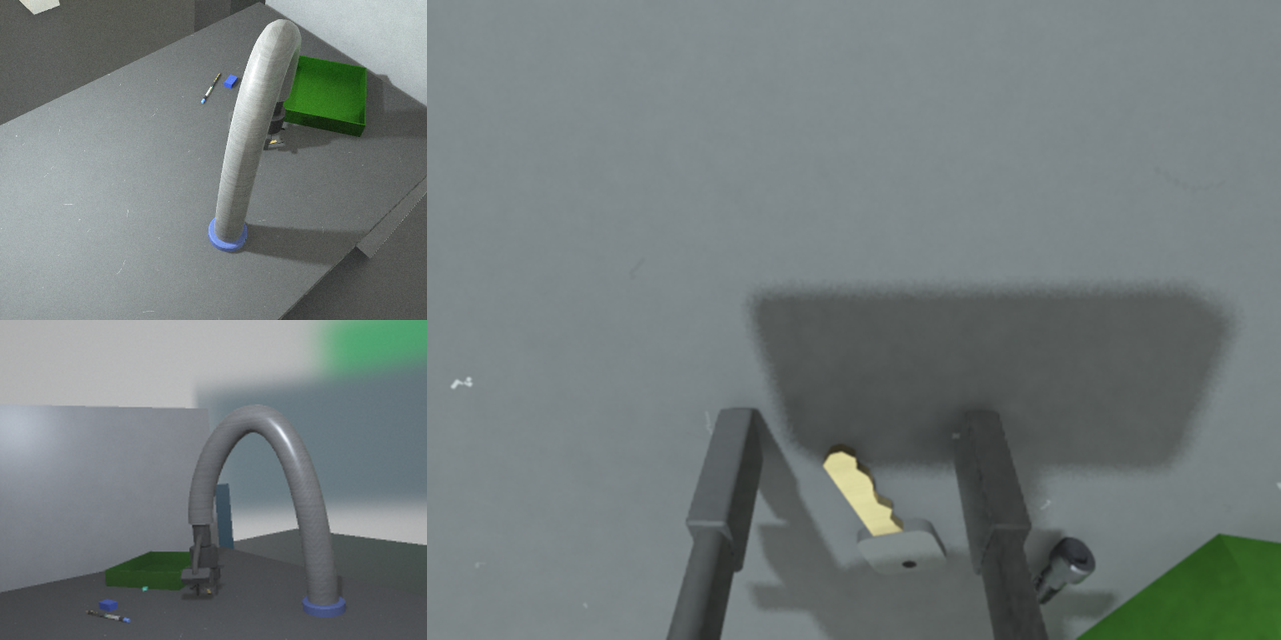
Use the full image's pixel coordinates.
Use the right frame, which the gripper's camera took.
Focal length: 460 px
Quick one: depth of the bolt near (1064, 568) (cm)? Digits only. 11.4
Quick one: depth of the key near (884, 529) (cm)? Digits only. 11.5
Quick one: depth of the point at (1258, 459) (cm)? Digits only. 9.8
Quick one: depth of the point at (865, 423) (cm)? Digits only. 9.5
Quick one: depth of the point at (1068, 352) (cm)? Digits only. 8.2
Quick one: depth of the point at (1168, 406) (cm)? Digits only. 8.9
